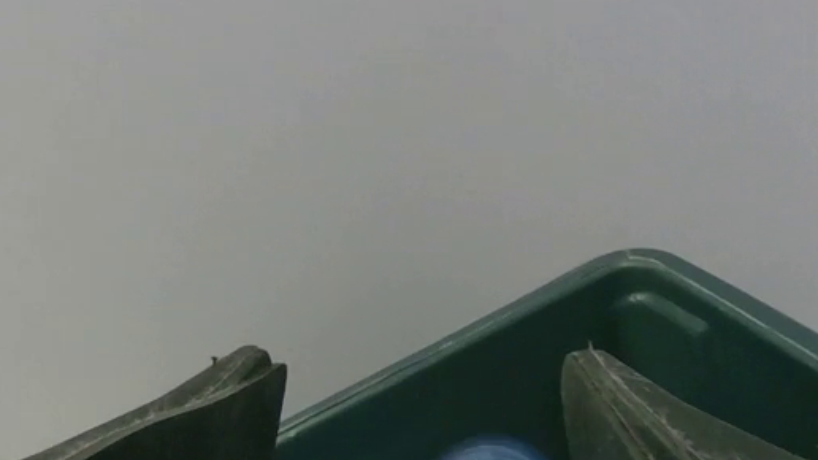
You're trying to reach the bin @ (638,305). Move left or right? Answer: right
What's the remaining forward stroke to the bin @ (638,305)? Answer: 3.2 inches
